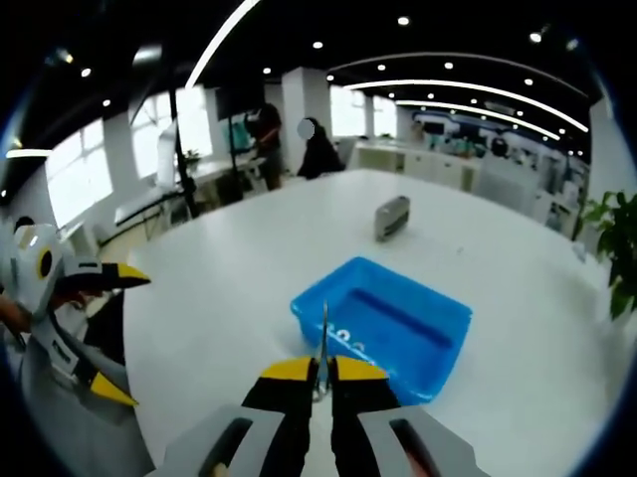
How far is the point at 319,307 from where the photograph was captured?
25.1 centimetres

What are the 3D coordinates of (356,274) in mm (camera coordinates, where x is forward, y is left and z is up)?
(283, -48, -30)

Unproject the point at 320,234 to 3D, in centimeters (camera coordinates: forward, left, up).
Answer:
(45.9, 0.1, 4.1)

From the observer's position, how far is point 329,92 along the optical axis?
321.2 centimetres

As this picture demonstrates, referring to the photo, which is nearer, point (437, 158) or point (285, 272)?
point (285, 272)

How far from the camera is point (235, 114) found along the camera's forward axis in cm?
138.1

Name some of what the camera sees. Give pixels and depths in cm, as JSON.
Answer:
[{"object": "blue container", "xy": [417, 328], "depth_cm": 23.3}]

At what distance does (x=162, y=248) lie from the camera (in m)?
0.454

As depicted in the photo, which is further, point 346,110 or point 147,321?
point 346,110

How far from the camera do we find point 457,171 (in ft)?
6.216

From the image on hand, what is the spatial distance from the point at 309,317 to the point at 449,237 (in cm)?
39.8

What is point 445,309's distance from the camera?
0.207m

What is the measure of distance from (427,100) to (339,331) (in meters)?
6.161

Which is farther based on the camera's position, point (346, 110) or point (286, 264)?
point (346, 110)

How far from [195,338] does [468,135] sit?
534.3 centimetres

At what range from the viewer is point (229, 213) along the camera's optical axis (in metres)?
0.619

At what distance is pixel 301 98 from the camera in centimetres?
297.4

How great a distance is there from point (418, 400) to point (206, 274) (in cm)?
37.9
